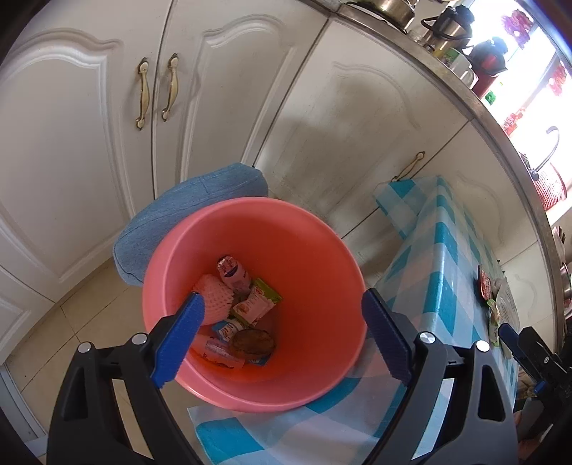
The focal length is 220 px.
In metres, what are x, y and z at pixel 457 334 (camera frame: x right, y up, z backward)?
(0.174, -0.100, -0.149)

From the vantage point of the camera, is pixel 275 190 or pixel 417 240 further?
pixel 275 190

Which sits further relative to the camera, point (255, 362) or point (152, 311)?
point (255, 362)

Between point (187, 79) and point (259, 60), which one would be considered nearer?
point (187, 79)

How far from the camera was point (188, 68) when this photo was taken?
26.5 centimetres

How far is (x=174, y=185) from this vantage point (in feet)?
1.669

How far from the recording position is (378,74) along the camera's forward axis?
0.384m

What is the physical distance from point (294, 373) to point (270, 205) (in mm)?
205

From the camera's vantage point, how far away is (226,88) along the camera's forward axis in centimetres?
37.5

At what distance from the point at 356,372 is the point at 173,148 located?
498 millimetres

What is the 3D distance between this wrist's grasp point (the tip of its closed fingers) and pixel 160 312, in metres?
0.092

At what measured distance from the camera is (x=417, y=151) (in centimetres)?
44.0

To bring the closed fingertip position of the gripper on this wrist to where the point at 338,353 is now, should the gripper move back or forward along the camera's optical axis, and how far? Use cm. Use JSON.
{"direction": "forward", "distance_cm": 7.7}

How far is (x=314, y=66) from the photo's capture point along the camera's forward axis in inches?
18.05

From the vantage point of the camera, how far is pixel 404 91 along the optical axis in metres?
0.373

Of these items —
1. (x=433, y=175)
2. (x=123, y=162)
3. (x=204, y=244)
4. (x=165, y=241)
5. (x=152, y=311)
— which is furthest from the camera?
(x=433, y=175)

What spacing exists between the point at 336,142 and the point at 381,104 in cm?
17.4

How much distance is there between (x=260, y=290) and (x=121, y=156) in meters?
0.354

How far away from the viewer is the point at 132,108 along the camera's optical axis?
9.55 inches

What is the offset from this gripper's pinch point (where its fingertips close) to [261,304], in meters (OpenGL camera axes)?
(-0.035, -0.085, -0.227)

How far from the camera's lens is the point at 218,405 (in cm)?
11.8

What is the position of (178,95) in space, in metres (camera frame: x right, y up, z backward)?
(-0.185, 0.245, -0.299)

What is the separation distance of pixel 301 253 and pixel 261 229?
2.44 inches

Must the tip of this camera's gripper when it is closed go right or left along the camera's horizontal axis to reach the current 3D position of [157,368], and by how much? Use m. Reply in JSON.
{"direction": "left", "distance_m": 0.044}

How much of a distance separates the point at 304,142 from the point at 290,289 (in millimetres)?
466

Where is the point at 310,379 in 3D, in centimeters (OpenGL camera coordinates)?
(2.9, -15.1, -19.0)

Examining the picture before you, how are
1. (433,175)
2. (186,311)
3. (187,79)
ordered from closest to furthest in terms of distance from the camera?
(186,311) → (187,79) → (433,175)
